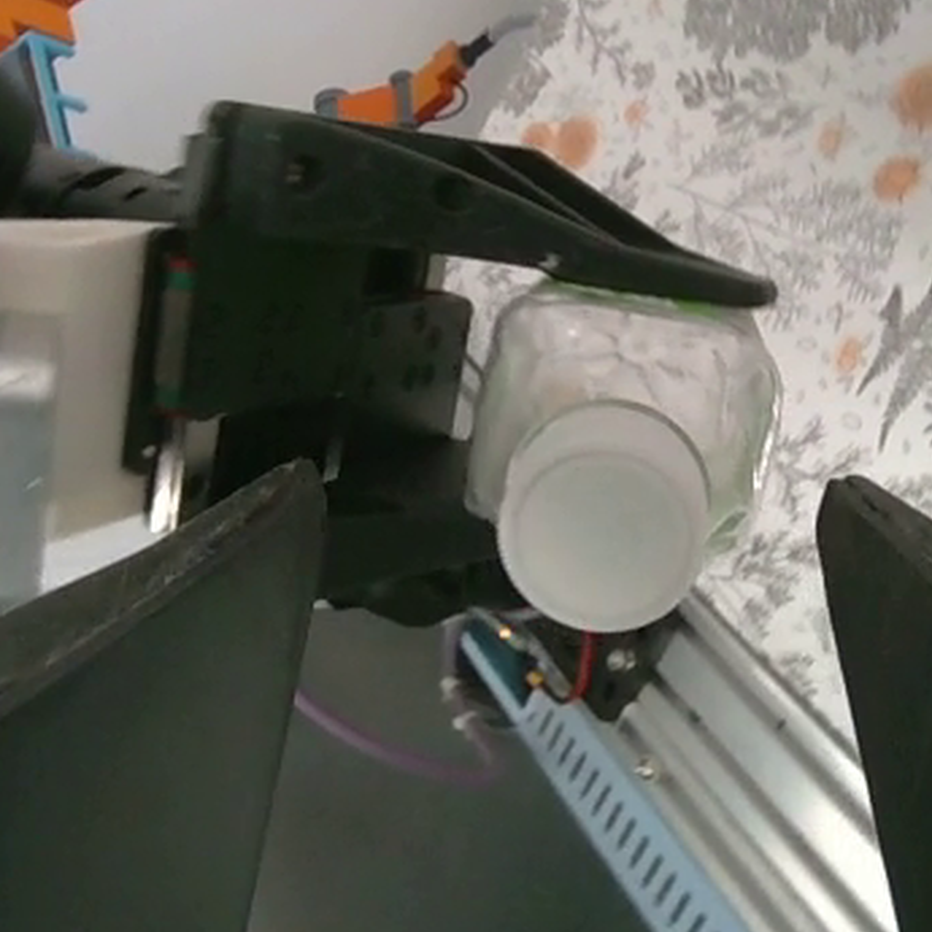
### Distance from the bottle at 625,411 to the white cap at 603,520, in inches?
Around 0.7 in.

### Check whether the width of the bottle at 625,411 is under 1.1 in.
Nope.

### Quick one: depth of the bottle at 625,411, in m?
Around 0.163 m.

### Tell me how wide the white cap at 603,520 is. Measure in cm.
Around 3.1 cm.

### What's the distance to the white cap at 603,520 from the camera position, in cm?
Around 15.7 cm.

